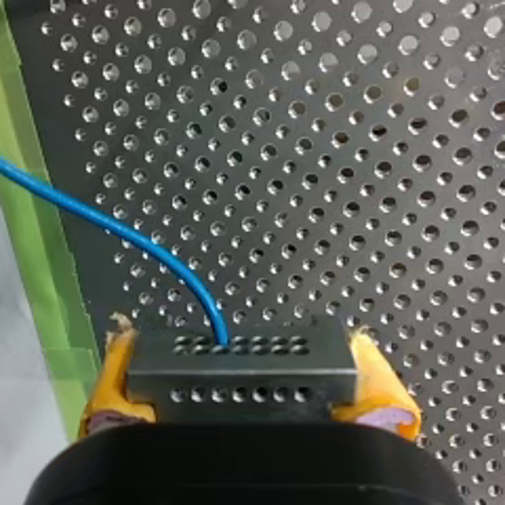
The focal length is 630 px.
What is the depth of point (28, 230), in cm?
41.5
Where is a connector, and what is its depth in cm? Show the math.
Location: (245, 354)
Endpoints: (129, 371), (354, 367)
Size in the image = sqrt((354 - 129)**2 + (371 - 367)**2) = 225 px
True size ~ 3.9 cm
Depth = focal length * true size / size in the image = 630 * 3.9 / 225 = 10.9 cm
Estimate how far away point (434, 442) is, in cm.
40.5
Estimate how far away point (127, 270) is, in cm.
40.9
